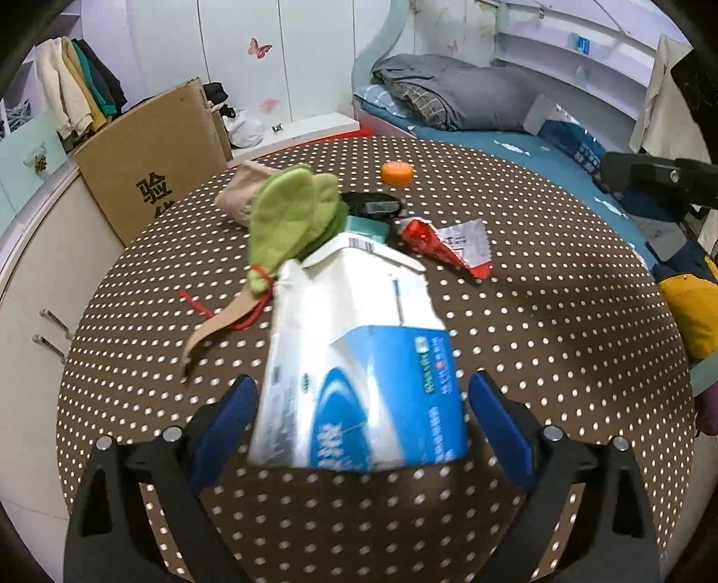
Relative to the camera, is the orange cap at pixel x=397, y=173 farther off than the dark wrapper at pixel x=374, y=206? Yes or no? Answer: yes
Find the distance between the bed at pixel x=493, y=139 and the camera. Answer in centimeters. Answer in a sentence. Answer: In this image, the depth of the bed at pixel x=493, y=139 is roughly 99.0cm.
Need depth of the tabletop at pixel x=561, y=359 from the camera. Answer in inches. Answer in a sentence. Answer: The distance between the lens and the tabletop at pixel x=561, y=359 is 5.1in.
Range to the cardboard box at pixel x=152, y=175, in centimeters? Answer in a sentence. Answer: Along the camera's viewing axis, the cardboard box at pixel x=152, y=175 is 61.4cm out.
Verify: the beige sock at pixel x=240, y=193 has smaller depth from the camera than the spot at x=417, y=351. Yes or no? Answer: no
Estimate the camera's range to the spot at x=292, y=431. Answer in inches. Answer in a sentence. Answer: The range from the camera to the spot at x=292, y=431 is 4.0in.
